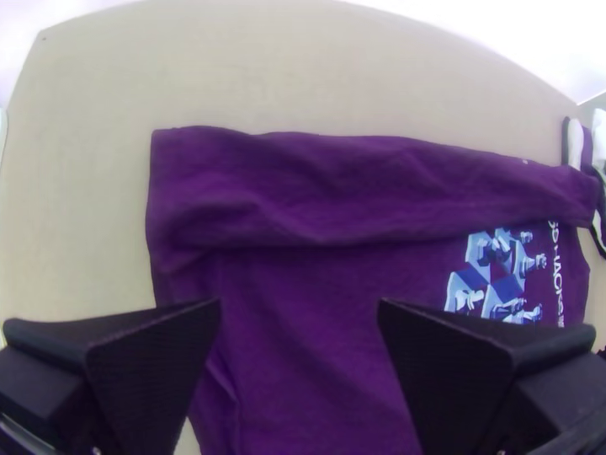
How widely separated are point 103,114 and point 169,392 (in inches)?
10.61

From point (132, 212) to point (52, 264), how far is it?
3.90 inches

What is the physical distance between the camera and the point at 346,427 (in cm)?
22.5

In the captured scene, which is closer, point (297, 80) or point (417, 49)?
point (297, 80)

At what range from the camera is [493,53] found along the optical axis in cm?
38.1

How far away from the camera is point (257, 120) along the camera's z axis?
25.4 cm

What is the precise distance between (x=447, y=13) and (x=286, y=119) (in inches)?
16.34

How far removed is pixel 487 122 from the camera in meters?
0.333

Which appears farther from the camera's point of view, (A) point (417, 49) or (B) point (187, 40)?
(A) point (417, 49)

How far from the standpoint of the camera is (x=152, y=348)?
2.40 inches

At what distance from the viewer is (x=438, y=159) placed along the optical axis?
0.882 feet

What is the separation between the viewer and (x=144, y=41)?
0.238m

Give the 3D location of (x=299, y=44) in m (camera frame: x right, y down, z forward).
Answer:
(-0.003, -0.205, 0.278)

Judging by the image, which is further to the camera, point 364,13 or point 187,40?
point 364,13

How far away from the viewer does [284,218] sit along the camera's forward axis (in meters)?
0.224

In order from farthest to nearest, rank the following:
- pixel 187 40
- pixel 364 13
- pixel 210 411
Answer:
1. pixel 364 13
2. pixel 187 40
3. pixel 210 411

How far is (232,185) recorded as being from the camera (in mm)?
219

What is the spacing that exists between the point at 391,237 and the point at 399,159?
0.073 m

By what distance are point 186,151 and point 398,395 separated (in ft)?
0.951

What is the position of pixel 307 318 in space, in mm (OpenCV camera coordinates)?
(4, 75, 232)

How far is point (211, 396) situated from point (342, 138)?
0.250 m

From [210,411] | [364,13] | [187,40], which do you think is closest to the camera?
[210,411]

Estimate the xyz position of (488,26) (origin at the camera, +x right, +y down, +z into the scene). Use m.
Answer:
(0.389, -0.422, 0.402)
